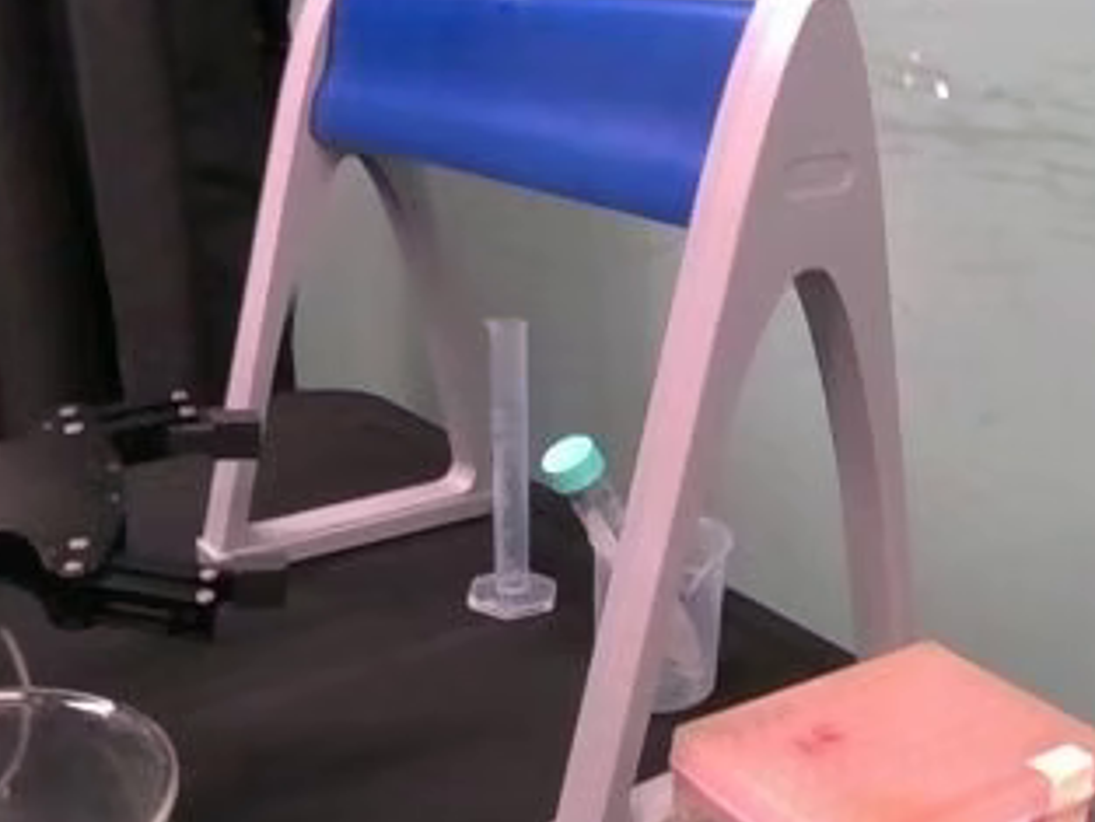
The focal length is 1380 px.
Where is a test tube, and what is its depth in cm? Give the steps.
Position in the image: (512, 592)
Endpoints: (510, 320), (510, 617)
Span in pixels = 617 - 320 = 297 px
Actual span ≈ 13.5 cm
Depth = focal length * actual span / span in pixels = 1380 * 13.5 / 297 = 62.7 cm
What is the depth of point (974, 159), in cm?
79.6
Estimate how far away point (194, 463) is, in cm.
80.2
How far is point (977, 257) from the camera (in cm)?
81.2
